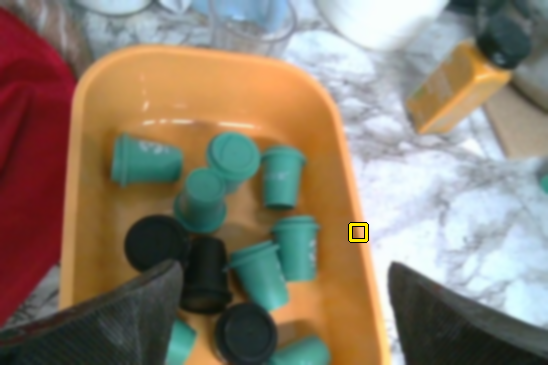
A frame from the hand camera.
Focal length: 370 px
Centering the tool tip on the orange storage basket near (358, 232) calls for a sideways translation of 0.049 m right.
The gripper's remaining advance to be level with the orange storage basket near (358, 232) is 0.057 m.
